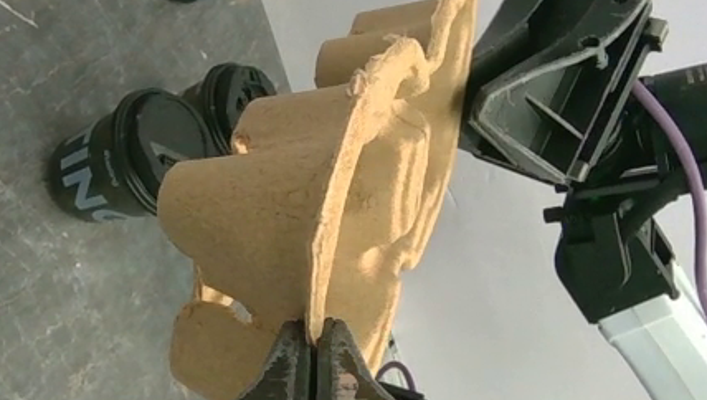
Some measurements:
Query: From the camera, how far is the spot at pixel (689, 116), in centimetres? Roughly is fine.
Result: Roughly 41 cm.
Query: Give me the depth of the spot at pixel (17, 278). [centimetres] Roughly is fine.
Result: It's about 47 cm away.
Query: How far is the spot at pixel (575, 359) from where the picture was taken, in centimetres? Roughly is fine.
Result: I'd estimate 86 cm.
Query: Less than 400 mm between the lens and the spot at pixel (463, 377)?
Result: No.
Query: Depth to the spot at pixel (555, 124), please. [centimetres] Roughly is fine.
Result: 35 cm from the camera.
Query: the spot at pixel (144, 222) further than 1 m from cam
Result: No.
